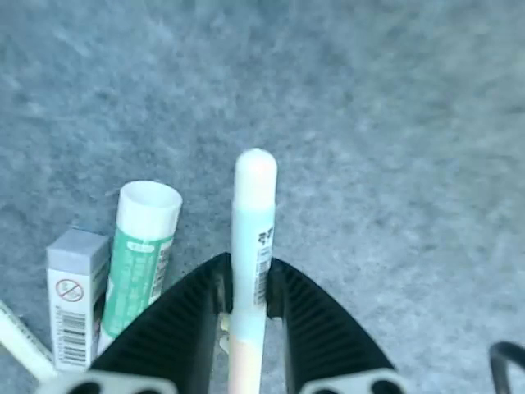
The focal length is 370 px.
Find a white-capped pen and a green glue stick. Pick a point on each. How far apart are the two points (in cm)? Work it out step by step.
White-capped pen: pixel (253, 201), depth ≈ 10.9 cm
Green glue stick: pixel (141, 250), depth ≈ 12.4 cm
Difference in the image plane ≈ 4.2 cm
Depth difference = 12.4 - 10.9 = 1.5 cm
Straight-line distance = sqrt(difference in the image plane^2 + depth difference^2) = sqrt(4.2^2 + 1.5^2) = 4.5 cm
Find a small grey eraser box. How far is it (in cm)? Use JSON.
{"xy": [74, 287], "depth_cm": 13.5}
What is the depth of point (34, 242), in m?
0.144
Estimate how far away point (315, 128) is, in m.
0.123
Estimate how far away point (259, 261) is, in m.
0.117
